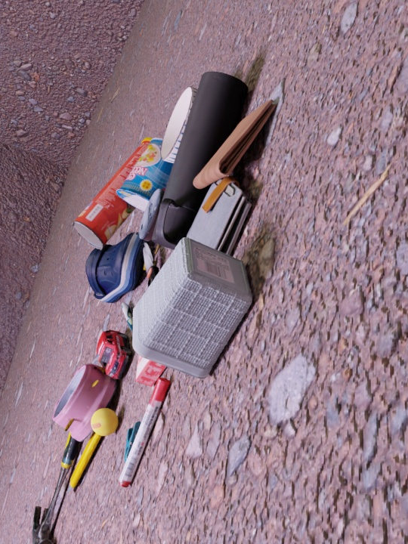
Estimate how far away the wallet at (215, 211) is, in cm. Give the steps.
Edge pixels: (234, 179), (204, 245)
True size across the line of sight ~ 8.8 cm
Apparent size = sqrt((234 - 204)**2 + (245 - 179)**2) = 72 px
Focal length ~ 690 px
Distance = focal length * true size / apparent size = 690 * 8.8 / 72 = 84.3 cm
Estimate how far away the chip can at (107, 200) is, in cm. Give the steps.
Edge pixels: (151, 138), (75, 229)
True size across the line of sight ~ 21.1 cm
Apparent size = sqrt((151 - 75)**2 + (229 - 138)**2) = 119 px
Distance = focal length * true size / apparent size = 690 * 21.1 / 119 = 122.3 cm
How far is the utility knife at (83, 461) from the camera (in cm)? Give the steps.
Edge pixels: (97, 434), (70, 488)
True size across the line of sight ~ 9.5 cm
Apparent size = sqrt((97 - 70)**2 + (488 - 434)**2) = 60 px
Distance = focal length * true size / apparent size = 690 * 9.5 / 60 = 109.2 cm
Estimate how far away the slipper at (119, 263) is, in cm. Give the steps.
Edge pixels: (137, 233), (100, 300)
True size across the line of sight ~ 14.1 cm
Apparent size = sqrt((137 - 100)**2 + (300 - 233)**2) = 77 px
Distance = focal length * true size / apparent size = 690 * 14.1 / 77 = 126.4 cm
